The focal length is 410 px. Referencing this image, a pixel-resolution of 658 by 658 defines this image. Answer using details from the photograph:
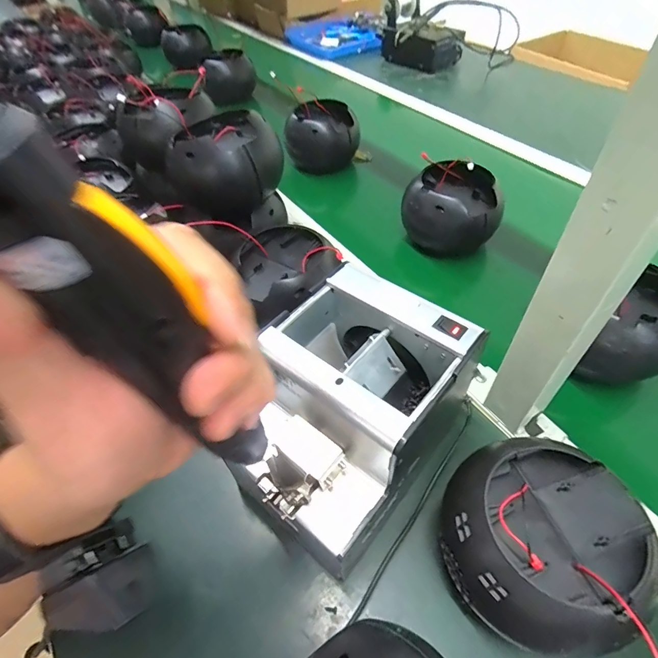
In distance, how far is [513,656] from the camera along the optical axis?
0.28 meters

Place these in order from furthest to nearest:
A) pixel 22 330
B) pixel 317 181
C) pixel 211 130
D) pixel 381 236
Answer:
1. pixel 381 236
2. pixel 317 181
3. pixel 211 130
4. pixel 22 330

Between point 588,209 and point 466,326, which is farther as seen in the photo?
point 466,326

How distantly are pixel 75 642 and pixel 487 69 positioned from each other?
4.214ft

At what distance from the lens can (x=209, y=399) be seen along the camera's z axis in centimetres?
15.0

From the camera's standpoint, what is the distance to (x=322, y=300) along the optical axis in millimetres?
324

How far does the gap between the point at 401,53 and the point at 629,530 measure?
3.824 ft

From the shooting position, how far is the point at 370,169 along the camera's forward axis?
0.78 m

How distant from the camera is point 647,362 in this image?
0.38 m

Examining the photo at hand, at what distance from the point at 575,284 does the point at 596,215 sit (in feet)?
0.15

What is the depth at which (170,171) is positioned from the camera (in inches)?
18.89

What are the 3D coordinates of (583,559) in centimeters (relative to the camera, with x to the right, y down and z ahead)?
(15.9, 14.4, 25.3)

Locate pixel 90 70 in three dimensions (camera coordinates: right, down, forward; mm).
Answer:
(-551, -597, 938)

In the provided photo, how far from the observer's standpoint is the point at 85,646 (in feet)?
1.07

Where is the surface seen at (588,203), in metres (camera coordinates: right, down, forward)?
(0.145, -0.070, 0.227)

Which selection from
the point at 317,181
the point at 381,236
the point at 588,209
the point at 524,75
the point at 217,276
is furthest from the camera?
the point at 524,75

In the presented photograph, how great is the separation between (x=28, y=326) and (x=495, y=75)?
3.985 ft

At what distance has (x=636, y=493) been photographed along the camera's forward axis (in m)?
0.83

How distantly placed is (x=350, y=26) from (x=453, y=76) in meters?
0.45

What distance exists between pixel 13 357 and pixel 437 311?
24.8cm

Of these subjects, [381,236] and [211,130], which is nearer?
[211,130]

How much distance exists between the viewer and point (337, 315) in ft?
1.16

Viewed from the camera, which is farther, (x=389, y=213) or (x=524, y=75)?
(x=524, y=75)
